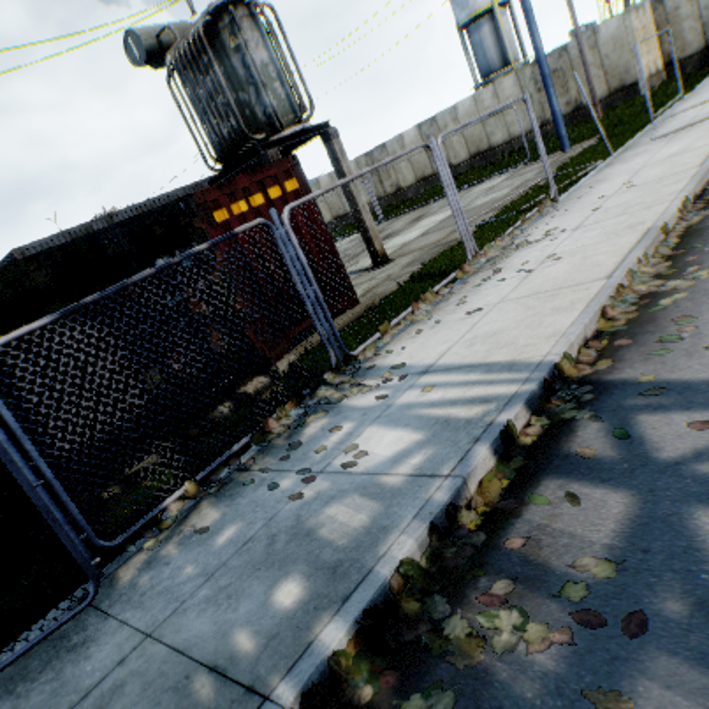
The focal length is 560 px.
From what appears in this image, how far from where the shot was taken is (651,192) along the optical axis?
952 centimetres

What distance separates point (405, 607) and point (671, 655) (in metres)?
1.34

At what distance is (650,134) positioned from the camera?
15.8 meters

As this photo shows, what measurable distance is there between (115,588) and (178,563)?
0.61 meters

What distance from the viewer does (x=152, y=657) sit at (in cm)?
334

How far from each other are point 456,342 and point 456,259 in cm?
496

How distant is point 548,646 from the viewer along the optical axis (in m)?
2.58

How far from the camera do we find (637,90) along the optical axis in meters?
27.3

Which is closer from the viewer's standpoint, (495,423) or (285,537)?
(285,537)

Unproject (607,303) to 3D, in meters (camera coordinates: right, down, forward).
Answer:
(2.59, -0.48, 6.08)

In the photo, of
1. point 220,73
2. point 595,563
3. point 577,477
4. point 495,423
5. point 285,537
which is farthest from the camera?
point 220,73

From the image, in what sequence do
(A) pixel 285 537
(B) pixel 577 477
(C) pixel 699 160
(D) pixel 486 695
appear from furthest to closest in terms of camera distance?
(C) pixel 699 160, (A) pixel 285 537, (B) pixel 577 477, (D) pixel 486 695

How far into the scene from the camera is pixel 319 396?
6.68 metres

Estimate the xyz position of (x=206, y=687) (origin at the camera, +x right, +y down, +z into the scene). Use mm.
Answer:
(-823, 1852, 2900)

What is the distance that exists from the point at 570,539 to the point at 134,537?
13.8 feet

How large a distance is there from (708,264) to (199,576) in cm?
591

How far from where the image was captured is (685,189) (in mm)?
8814

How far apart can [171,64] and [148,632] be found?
1419cm

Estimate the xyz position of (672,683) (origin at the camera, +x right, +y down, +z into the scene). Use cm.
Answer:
(127, 132, 221)

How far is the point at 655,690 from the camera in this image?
2204 mm

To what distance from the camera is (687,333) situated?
4994 mm

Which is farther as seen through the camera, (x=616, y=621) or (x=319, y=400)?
(x=319, y=400)

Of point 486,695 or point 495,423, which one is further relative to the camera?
point 495,423
